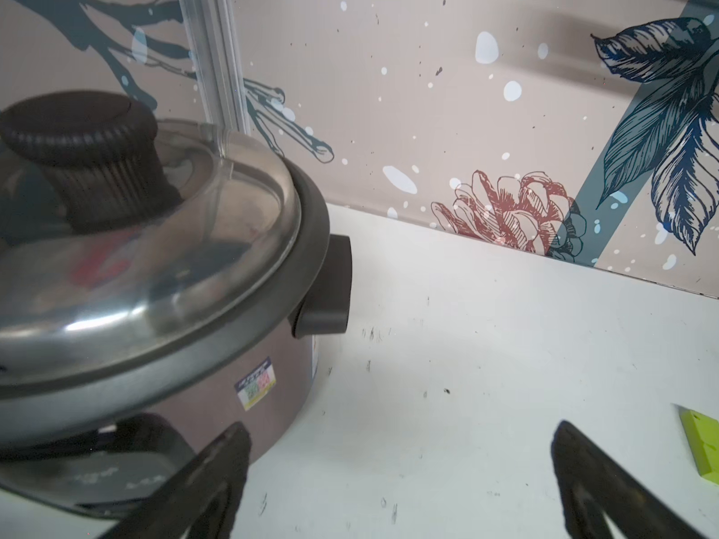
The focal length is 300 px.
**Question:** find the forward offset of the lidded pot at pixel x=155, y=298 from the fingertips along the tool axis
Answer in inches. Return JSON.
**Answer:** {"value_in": 1.3}

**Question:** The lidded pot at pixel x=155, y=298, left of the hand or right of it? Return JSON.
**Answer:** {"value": "left"}

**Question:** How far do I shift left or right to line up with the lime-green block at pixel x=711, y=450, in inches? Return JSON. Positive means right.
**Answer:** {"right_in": 12.1}

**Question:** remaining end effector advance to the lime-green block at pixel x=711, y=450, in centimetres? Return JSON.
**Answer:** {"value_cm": 12.5}

